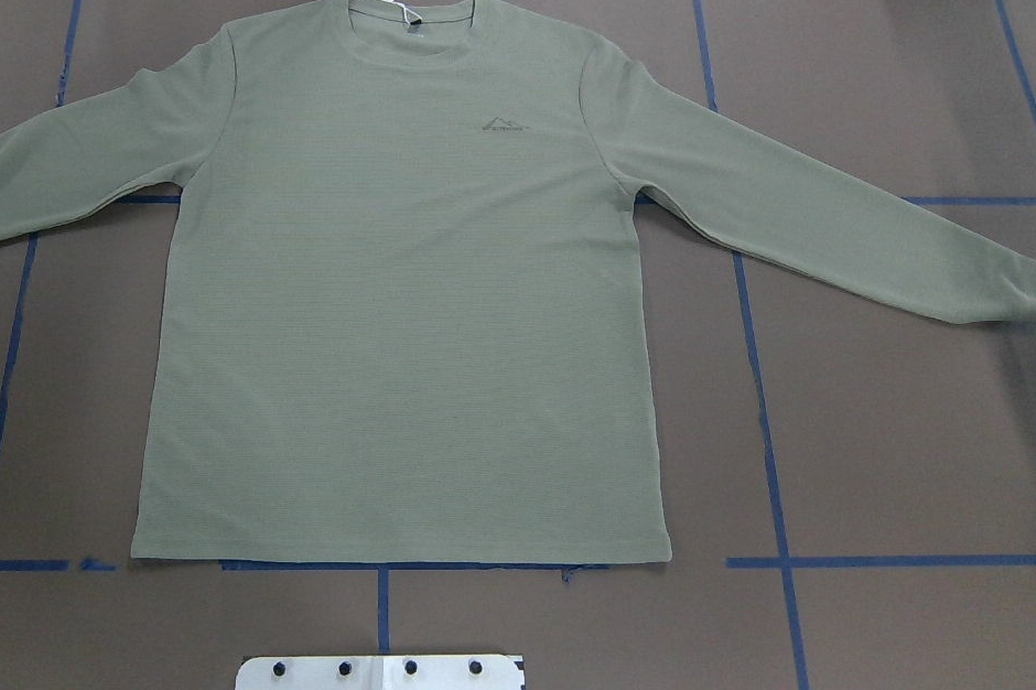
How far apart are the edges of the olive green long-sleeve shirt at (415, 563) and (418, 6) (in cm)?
67.1
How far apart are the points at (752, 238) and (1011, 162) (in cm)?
35.1
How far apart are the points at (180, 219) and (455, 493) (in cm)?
43.0
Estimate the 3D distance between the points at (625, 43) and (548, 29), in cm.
10.0
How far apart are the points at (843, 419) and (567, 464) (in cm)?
30.3
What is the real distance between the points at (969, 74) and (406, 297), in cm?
77.5
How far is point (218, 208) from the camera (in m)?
0.891
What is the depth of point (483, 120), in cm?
93.5
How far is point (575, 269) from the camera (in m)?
0.867
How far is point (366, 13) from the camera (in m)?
0.983
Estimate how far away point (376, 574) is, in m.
0.755
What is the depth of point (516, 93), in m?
0.949
